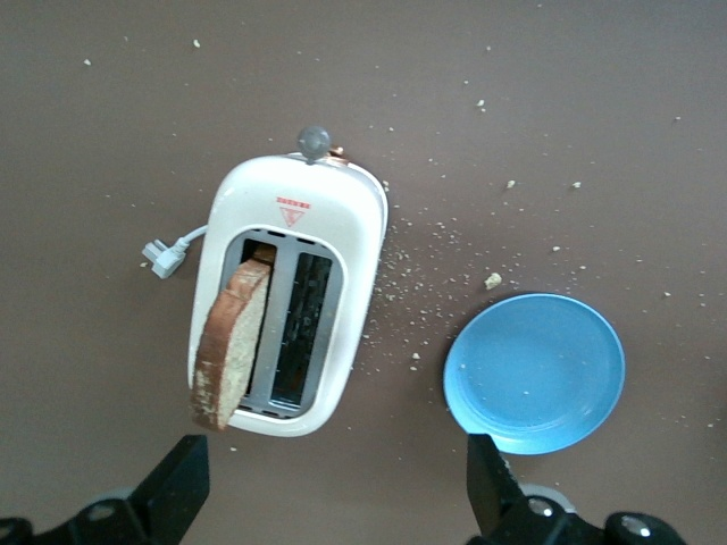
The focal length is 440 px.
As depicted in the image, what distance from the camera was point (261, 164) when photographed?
1.010 ft

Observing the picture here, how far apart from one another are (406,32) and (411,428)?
17.13 inches

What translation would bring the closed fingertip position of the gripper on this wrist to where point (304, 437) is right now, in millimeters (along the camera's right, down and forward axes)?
(-67, 137, 380)

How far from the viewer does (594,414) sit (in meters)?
0.498

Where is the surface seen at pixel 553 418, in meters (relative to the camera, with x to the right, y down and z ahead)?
(0.220, 0.166, 0.515)

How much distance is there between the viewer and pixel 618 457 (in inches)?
21.06

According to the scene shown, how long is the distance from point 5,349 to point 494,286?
583mm

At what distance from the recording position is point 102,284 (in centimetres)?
49.9

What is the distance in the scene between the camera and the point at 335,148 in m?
0.406

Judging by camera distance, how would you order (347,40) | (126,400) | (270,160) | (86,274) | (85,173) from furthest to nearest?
1. (126,400)
2. (86,274)
3. (85,173)
4. (347,40)
5. (270,160)

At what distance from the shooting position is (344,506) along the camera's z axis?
1.869ft

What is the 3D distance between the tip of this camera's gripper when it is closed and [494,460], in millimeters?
61

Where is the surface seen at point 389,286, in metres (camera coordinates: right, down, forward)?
(0.024, 0.010, 0.488)

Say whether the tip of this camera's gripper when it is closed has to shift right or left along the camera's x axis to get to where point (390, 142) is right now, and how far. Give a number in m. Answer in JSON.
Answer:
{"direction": "right", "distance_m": 0.034}

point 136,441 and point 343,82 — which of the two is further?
point 136,441

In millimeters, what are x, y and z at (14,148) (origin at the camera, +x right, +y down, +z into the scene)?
(-374, -137, 462)

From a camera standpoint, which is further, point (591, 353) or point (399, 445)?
point (399, 445)

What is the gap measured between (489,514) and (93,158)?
50.7 centimetres

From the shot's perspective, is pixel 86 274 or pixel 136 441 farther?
pixel 136 441

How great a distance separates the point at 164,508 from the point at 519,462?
1.695 ft

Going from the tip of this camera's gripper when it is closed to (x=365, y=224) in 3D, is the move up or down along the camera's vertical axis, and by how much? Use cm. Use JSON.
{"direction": "up", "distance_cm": 10.0}

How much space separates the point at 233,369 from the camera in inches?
11.66

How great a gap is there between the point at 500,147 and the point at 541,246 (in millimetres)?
115

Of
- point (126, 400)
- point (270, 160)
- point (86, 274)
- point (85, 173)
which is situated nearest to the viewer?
point (270, 160)

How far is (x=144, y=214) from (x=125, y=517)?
0.435 meters

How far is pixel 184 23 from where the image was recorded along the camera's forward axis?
1.392 ft

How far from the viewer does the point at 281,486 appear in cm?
56.5
